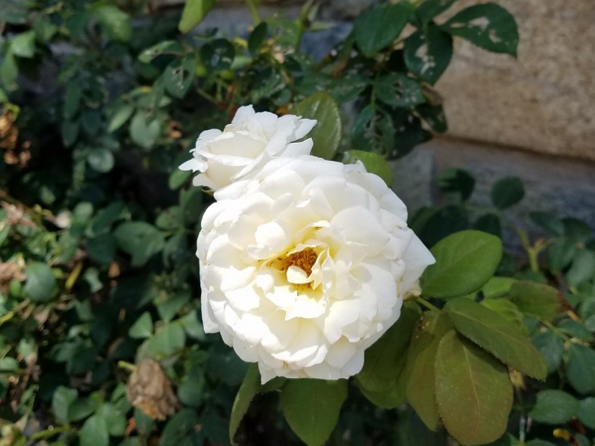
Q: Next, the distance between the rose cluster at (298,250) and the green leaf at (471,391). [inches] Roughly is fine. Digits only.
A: 4
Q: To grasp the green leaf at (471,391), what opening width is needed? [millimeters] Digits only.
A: 35
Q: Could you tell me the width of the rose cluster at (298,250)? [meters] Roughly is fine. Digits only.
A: 0.10
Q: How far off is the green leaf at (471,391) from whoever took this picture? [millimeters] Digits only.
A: 425
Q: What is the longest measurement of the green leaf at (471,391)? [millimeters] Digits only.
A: 55
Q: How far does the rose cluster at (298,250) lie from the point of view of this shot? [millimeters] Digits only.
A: 400
